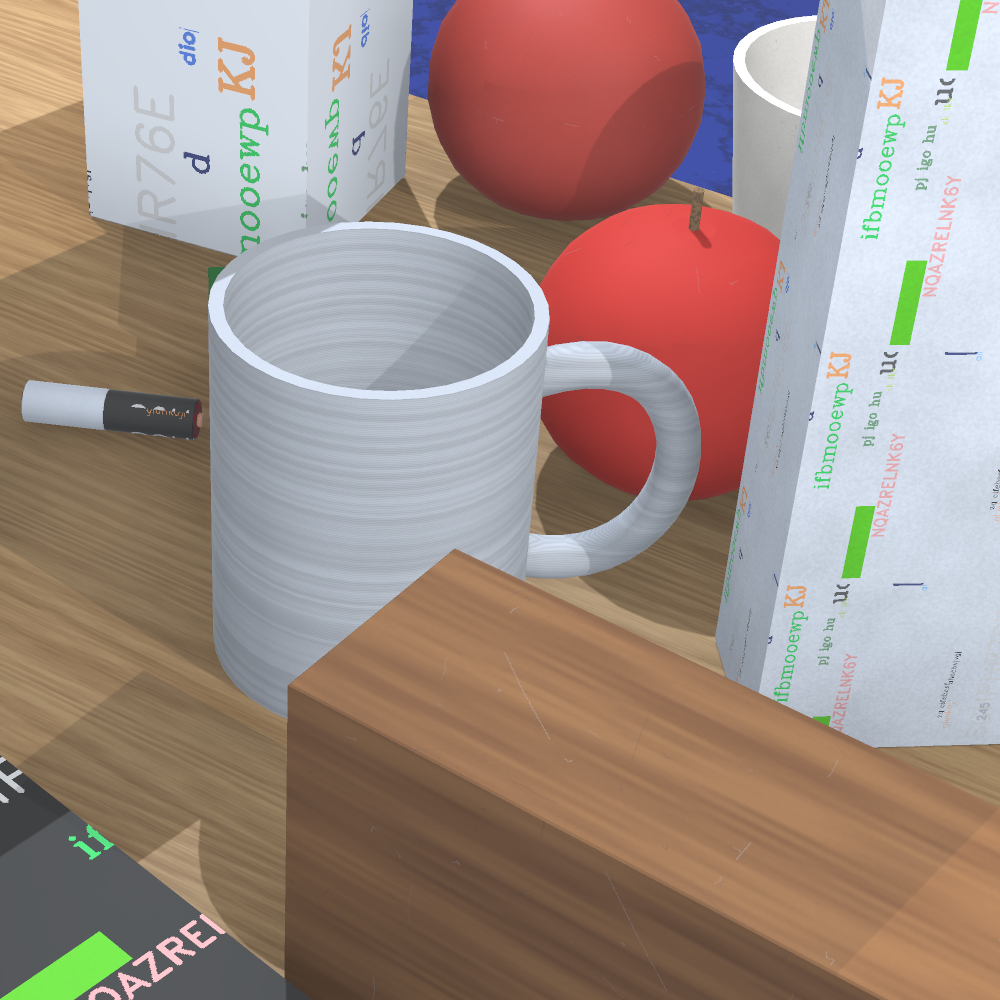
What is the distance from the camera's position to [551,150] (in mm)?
604

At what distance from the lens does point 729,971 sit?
325 millimetres

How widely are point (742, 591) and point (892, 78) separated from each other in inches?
5.27

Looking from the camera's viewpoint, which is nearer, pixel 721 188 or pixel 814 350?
pixel 814 350

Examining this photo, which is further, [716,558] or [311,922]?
[716,558]

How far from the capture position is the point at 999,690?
0.459m

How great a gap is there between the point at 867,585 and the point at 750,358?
0.251 feet

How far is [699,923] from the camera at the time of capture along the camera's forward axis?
0.324m

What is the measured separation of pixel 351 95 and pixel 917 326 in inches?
9.89

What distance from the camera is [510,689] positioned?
35.8 cm

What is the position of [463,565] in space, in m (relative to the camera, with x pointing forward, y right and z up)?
(0.384, -0.007, -0.012)

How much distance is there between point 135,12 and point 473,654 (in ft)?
0.945

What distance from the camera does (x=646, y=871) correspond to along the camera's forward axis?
326 millimetres

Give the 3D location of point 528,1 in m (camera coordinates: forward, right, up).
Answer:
(0.602, 0.008, 0.140)

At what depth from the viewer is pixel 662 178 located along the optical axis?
0.626 metres

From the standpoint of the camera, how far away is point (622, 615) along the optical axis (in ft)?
1.631

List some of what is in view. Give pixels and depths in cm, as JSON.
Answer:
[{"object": "mug", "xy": [395, 462], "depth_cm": 41.7}]

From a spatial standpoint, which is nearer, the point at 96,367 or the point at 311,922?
the point at 311,922
